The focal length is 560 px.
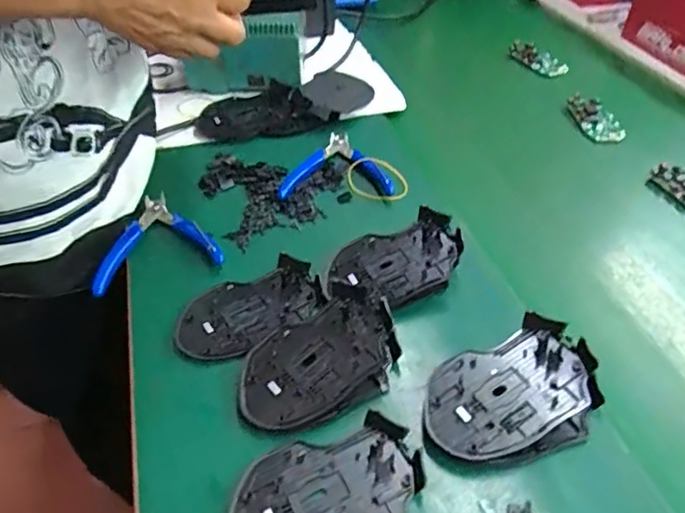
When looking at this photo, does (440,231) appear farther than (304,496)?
Yes

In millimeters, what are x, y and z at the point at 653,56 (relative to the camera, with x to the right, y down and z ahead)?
(444, -287, 807)

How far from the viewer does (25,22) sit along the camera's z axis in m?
0.372

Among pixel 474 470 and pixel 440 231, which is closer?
pixel 474 470

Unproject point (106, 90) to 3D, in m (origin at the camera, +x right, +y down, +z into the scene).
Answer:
(-0.202, -0.142, 0.483)

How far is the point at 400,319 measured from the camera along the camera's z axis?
436 millimetres

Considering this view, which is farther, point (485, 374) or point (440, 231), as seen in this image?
point (440, 231)

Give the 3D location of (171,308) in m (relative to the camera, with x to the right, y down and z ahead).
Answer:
(-0.138, 0.042, 0.454)

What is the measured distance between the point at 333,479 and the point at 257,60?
50.6cm

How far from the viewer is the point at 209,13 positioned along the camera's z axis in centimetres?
38.7

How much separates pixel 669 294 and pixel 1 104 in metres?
0.528

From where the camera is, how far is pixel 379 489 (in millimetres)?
336

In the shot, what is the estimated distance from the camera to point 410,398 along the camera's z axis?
382 millimetres

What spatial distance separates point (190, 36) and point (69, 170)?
0.504 feet

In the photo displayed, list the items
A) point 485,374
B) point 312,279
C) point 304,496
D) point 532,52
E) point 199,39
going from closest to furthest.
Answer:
1. point 304,496
2. point 485,374
3. point 199,39
4. point 312,279
5. point 532,52

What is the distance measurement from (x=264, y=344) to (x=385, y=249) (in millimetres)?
129

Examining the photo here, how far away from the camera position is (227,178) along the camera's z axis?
0.575m

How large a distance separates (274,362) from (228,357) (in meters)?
0.041

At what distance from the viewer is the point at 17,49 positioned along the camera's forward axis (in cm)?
38.2

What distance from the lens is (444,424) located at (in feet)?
1.171

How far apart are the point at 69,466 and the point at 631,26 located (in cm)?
139.6

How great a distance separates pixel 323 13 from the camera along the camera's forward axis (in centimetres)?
71.7

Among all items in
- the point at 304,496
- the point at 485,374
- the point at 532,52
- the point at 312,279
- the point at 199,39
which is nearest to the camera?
the point at 304,496
